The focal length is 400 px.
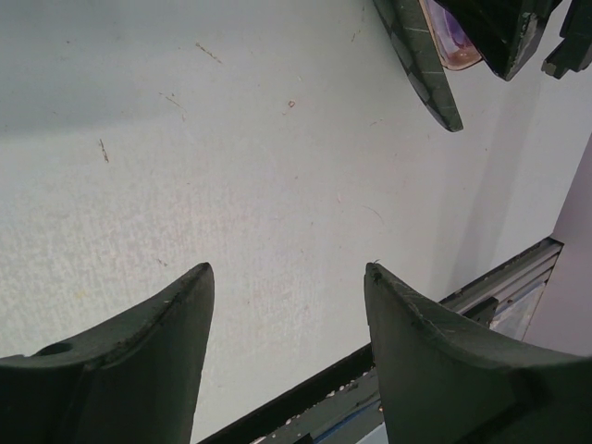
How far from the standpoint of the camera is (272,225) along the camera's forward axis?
26.0cm

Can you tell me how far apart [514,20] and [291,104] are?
4.63 inches

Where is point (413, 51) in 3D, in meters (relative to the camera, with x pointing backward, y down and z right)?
(-0.223, -0.096, 0.066)

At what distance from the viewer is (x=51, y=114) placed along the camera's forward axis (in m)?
0.16

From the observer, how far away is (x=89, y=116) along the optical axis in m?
0.17

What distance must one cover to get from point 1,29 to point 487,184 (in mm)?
419

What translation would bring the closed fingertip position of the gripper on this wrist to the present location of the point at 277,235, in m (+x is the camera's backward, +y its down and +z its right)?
(-0.117, -0.009, -0.010)

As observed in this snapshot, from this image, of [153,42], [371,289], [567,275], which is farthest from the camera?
[567,275]

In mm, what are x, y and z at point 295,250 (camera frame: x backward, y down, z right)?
(-283, 20, 0)

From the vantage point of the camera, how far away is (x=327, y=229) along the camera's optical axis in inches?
11.61

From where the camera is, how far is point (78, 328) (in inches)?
8.08

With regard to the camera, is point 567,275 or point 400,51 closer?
point 400,51

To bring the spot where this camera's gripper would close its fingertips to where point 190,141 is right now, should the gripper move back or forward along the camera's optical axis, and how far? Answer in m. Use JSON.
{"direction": "forward", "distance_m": 0.052}

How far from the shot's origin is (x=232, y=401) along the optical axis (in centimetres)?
31.0

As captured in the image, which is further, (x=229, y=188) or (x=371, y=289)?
(x=229, y=188)

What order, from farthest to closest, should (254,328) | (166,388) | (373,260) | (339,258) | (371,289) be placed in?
(373,260), (339,258), (254,328), (371,289), (166,388)

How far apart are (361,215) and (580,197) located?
519mm

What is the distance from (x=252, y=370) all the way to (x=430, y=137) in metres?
0.24

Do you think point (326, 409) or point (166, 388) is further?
point (326, 409)

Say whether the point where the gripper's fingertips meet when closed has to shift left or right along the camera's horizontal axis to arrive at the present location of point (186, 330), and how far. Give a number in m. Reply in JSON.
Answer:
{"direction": "left", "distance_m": 0.027}

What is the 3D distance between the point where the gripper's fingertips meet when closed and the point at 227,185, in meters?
0.09

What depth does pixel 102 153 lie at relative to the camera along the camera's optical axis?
17.8cm

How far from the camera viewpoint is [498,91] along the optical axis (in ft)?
1.19

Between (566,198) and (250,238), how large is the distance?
622mm

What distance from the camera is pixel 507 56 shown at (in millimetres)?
198

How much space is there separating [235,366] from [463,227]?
284 millimetres

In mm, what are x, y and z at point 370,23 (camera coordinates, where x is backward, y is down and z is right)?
(-242, -121, 45)
